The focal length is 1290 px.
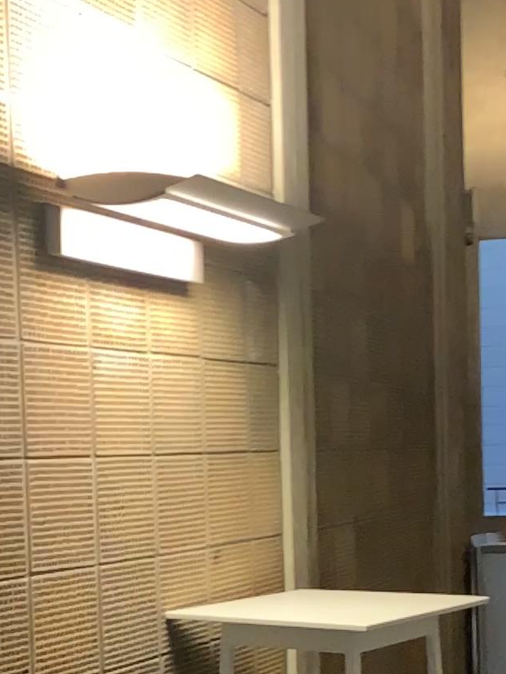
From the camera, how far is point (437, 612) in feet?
10.6

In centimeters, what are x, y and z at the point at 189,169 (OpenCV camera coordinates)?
(-17, -44, 349)

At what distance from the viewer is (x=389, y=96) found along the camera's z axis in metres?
4.98

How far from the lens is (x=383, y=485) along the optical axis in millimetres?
4560

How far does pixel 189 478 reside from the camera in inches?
133

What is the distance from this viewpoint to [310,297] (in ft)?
14.2

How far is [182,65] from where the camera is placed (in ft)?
11.4

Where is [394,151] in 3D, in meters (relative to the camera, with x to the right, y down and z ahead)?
(0.53, -0.69, 4.96)

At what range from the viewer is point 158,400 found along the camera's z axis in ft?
10.7

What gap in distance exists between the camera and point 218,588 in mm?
3478

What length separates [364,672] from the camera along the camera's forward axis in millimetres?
3118
